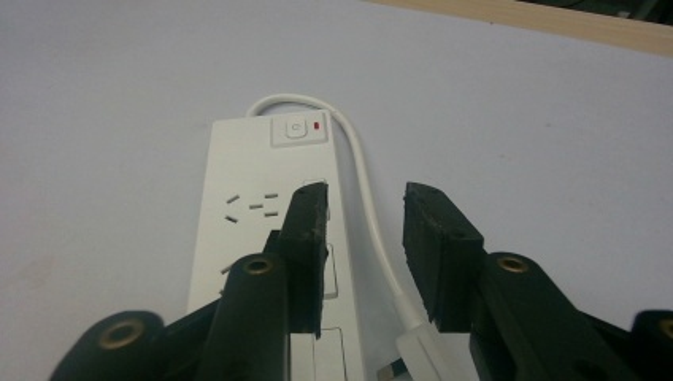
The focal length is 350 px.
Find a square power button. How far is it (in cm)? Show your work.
Pixel: (297, 129)
Endpoints: (272, 131), (327, 126)
Span in pixels = sqrt((327 - 272)^2 + (131 - 126)^2) = 55 px
Real span ≈ 3.8 cm
Distance = focal length * real span / span in pixels = 350 * 3.8 / 55 = 24.2 cm
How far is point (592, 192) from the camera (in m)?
0.229
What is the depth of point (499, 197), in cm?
23.0
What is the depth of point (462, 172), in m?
0.242
